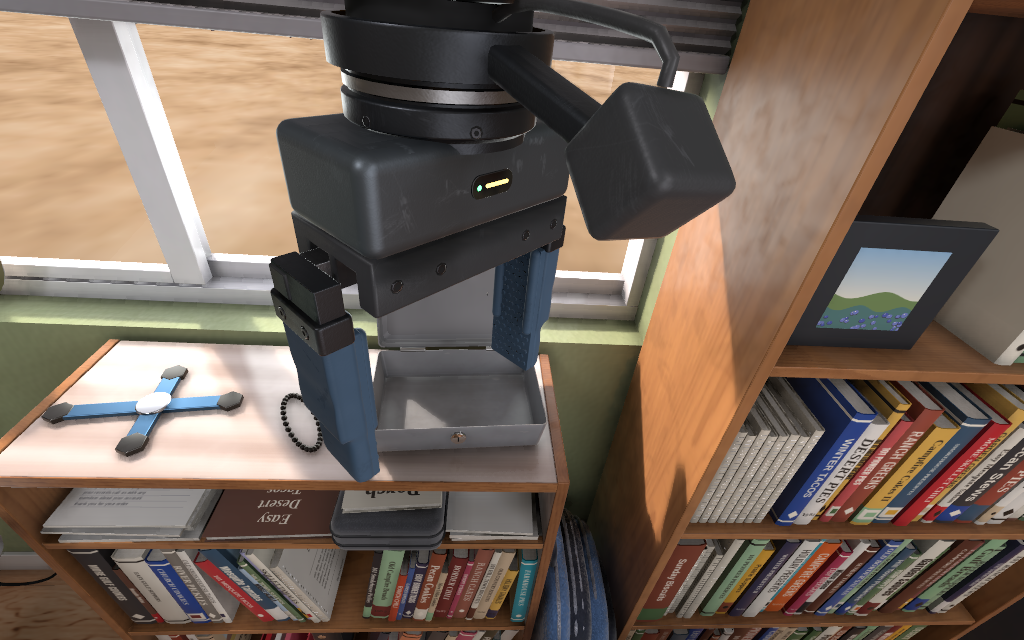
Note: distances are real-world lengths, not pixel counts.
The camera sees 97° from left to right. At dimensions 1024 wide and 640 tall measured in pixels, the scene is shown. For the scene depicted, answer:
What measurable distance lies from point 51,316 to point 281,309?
0.966m

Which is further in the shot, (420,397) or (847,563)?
(847,563)

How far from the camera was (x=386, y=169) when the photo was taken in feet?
0.392

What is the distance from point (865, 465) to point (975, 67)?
54.1cm

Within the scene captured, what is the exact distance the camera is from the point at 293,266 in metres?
0.144

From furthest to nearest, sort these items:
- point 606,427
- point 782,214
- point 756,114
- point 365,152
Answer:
point 606,427
point 756,114
point 782,214
point 365,152

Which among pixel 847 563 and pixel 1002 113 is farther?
pixel 847 563

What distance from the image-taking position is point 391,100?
0.417 feet

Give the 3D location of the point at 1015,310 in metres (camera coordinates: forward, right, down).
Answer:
(0.517, 0.570, -0.011)

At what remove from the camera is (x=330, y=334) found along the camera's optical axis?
0.141 metres

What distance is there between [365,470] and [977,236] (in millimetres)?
611

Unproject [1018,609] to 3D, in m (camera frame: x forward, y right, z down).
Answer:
(1.073, 1.193, 0.682)

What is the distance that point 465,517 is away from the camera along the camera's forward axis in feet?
2.330

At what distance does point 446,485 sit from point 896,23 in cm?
64.4

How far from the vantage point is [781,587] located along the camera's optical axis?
86.2cm

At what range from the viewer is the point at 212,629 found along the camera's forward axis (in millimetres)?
842

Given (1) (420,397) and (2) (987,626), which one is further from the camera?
(2) (987,626)

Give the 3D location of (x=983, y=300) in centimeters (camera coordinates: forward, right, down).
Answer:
(55.0, 56.8, -2.3)

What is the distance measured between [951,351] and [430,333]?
0.702 meters

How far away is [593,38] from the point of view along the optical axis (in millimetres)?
582

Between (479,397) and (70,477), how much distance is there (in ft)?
1.748

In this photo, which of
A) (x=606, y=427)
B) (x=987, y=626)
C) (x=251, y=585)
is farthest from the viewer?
(x=987, y=626)

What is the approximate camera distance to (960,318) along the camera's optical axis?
57.5 centimetres
